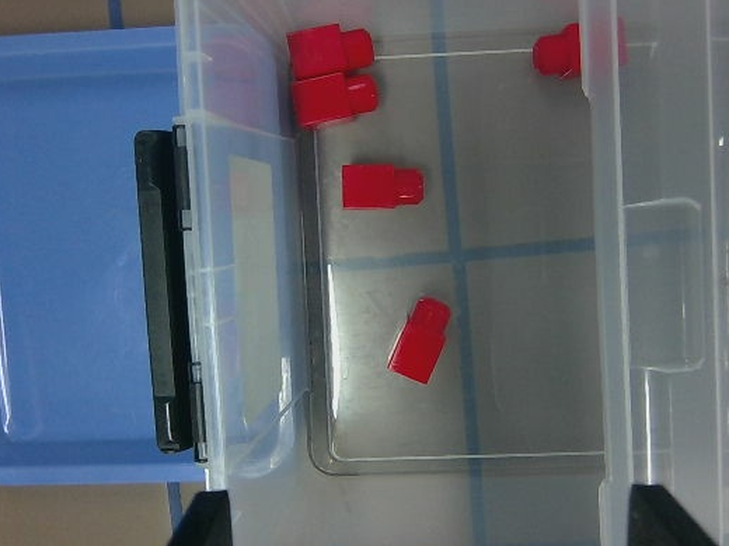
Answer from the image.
Operator: How far does the spot at pixel x=317, y=326 sit from the spot at pixel x=457, y=101?
(A) 5.5 cm
(B) 19.9 cm
(C) 10.5 cm
Robot: (B) 19.9 cm
Operator: How far does the spot at pixel x=445, y=514 sit from the spot at pixel x=168, y=406?
(A) 64.0 cm
(B) 16.0 cm
(C) 40.3 cm
(D) 25.4 cm
Robot: (D) 25.4 cm
Operator: How far does the spot at pixel x=34, y=287 sit from the spot at pixel x=86, y=342?
(A) 18.5 cm
(B) 5.8 cm
(C) 3.3 cm
(D) 10.4 cm
Robot: (B) 5.8 cm
